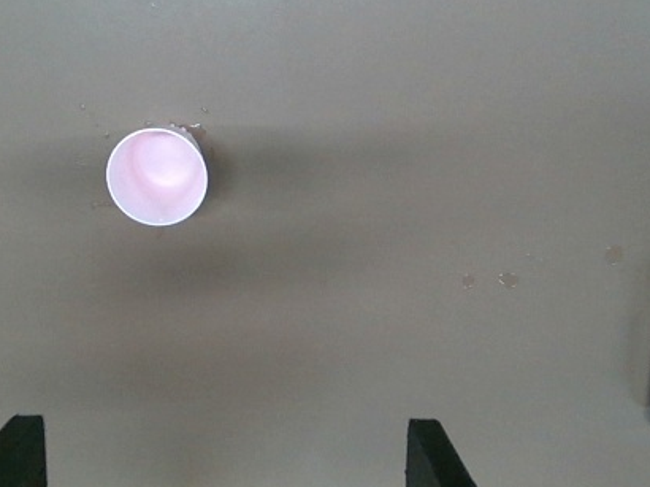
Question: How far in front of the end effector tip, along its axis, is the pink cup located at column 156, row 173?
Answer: 36.6 cm

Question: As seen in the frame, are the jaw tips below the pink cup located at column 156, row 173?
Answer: Yep

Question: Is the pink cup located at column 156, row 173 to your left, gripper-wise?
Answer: Yep

